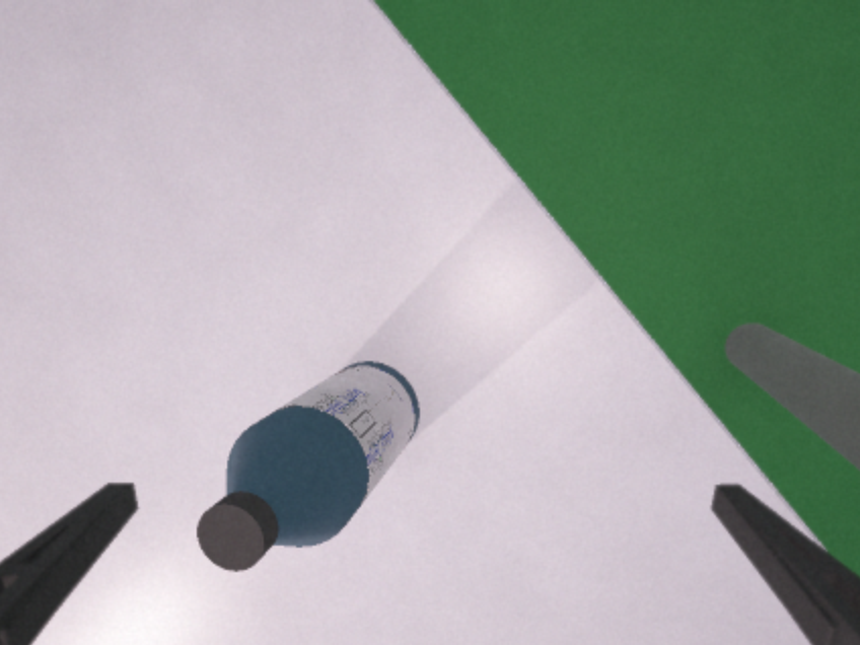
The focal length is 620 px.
Give the straight-line distance between point <80, 307> and the tool tip.
=> Approximately 447 mm
Relative to my gripper, is point <637, 595> on the left or the right?
=> Right
Estimate depth: the bottle near <309, 465>.
=> Approximately 285 mm
the 3d offset from hand to point <90, 100> in hand frame
=> 233 mm left, 85 mm up, 371 mm forward
distance left right from fingers to the bottle near <309, 465>?
=> 57 mm left
Distance the end effector must still advance to come level with point <637, 595>?
=> Approximately 246 mm
